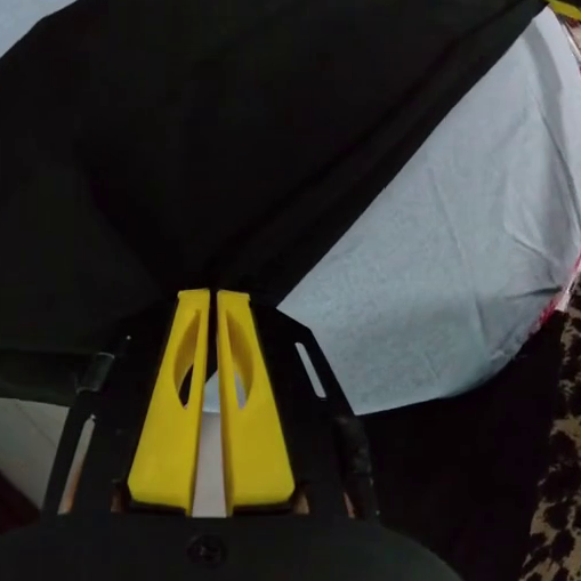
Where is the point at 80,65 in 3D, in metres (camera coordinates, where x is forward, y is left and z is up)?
(0.126, 0.107, 0.129)

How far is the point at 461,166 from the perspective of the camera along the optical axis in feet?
0.795

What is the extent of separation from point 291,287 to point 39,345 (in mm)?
145

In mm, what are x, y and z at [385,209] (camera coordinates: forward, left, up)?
(211, -65, 53)

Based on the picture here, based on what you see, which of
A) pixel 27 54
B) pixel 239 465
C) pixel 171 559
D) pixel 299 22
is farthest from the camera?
pixel 299 22

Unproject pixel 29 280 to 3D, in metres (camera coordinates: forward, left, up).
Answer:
(0.127, 0.132, 0.006)

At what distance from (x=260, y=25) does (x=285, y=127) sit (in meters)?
0.072

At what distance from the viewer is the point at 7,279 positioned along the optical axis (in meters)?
0.122

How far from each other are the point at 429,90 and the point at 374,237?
0.132 m

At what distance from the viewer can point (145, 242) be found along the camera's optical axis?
0.151 m

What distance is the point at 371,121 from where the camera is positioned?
19.8 cm

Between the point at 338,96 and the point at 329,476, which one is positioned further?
the point at 338,96

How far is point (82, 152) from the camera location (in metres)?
0.133

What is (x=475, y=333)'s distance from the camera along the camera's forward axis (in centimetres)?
25.7

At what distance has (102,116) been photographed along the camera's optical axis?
13.5 cm

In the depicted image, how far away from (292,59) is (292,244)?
11.7cm

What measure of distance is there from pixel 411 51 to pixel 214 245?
22.0 cm

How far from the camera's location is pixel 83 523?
40mm

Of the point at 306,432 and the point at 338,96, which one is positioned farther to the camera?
the point at 338,96

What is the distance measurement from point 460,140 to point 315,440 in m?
0.272

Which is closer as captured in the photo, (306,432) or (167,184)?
(306,432)

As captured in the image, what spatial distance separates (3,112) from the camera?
112mm

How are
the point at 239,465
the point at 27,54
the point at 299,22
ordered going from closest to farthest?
the point at 239,465 < the point at 27,54 < the point at 299,22
